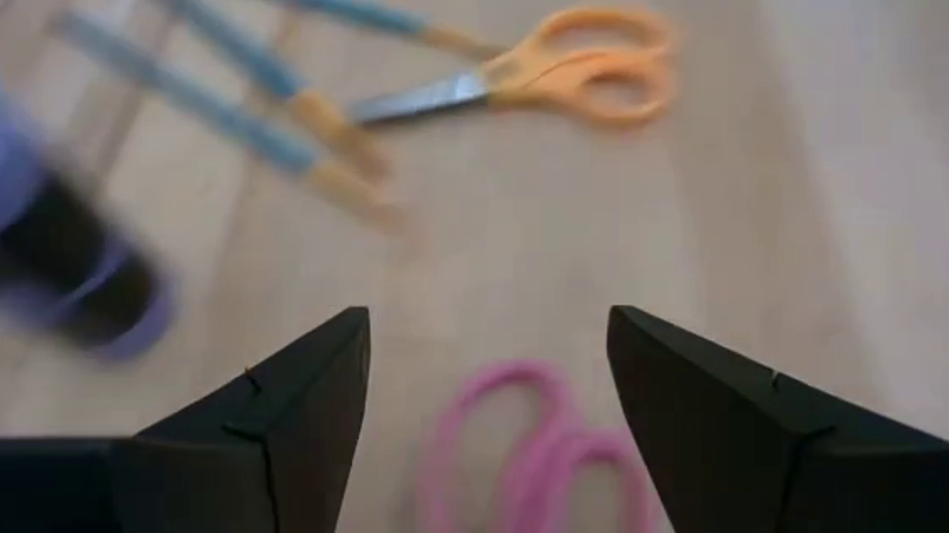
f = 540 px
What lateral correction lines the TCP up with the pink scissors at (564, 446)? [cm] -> 2.1 centimetres to the right.
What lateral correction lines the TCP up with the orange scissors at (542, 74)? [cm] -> 2.7 centimetres to the right.
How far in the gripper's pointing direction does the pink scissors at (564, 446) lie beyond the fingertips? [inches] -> 0.5 inches forward.
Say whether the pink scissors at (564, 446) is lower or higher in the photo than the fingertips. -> In the photo, the pink scissors at (564, 446) appears lower than the fingertips.
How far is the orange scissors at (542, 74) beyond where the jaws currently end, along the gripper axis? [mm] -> 104 millimetres in the pointing direction.
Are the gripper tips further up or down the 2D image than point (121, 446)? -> The gripper tips are further up in the 2D image.
